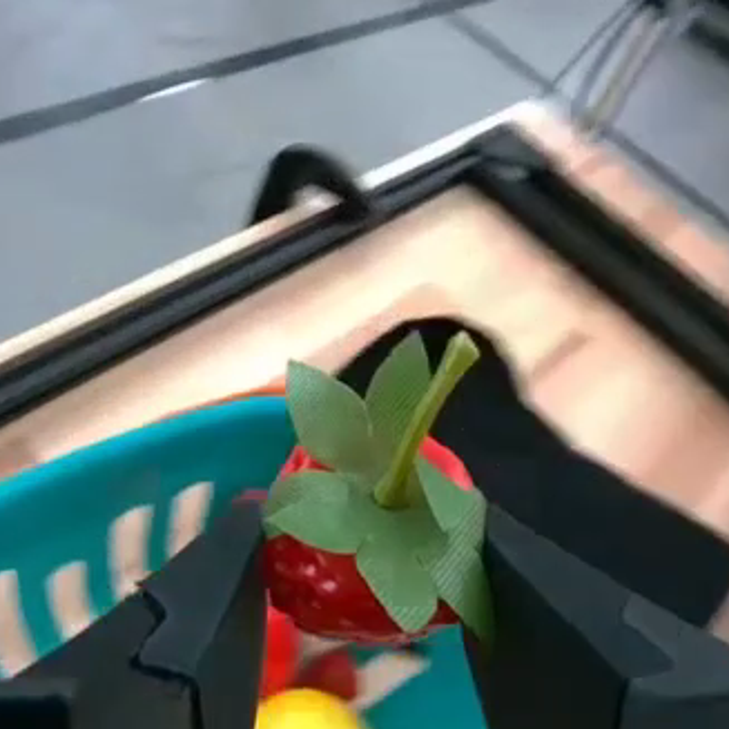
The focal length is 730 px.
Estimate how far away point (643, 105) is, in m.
2.447
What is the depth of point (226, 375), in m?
0.382
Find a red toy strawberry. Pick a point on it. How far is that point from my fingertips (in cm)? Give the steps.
Where the fingertips would meet: at (358, 534), depth: about 11.0 cm
Red toy strawberry: at (377, 580), depth: about 8.7 cm
Ahead = object depth - fingertip depth = 8.7 - 11.0 = -2.3 cm
Right of the fingertips: about 0.0 cm
Down from the fingertips: about 0.2 cm
Distance = sqrt(ahead^2 + right^2 + down^2) = sqrt((-2.3)^2 + 0.0^2 + 0.2^2) = 2.3 cm
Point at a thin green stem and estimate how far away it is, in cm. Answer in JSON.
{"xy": [397, 487], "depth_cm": 9.4}
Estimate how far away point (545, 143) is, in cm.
58.7
